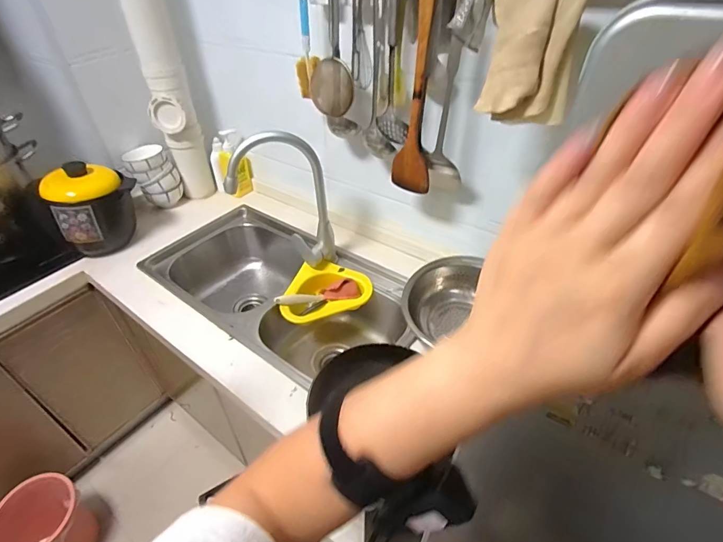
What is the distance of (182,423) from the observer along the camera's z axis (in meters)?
1.537

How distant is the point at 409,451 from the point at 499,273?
4.42 inches

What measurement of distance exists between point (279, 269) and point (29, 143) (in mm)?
779

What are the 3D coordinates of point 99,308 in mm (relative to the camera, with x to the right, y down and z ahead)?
(-804, 115, 1145)

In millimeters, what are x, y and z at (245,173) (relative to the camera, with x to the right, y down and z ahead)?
(-393, -319, 1320)

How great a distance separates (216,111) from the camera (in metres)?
1.250

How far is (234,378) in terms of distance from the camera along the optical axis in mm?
781

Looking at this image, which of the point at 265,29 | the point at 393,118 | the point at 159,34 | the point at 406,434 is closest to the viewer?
the point at 406,434

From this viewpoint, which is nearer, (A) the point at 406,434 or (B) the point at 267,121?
(A) the point at 406,434

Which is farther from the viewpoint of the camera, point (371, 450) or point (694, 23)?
point (371, 450)

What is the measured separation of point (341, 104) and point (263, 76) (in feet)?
1.832

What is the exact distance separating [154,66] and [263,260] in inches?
24.31

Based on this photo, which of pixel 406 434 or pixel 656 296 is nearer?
pixel 656 296

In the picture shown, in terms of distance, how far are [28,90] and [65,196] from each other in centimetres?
33.7

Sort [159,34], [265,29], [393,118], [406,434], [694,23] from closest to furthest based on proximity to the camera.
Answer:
1. [694,23]
2. [406,434]
3. [393,118]
4. [159,34]
5. [265,29]

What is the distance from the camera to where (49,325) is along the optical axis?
1.047m

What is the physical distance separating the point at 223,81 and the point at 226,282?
0.621 metres

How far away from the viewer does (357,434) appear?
0.793 feet

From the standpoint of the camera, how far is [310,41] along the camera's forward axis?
87.7 cm

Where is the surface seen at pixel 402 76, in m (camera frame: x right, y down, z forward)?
(0.072, -0.369, 0.802)

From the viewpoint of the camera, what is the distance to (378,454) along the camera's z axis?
0.233m

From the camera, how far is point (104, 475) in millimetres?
1376

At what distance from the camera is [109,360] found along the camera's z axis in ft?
4.170
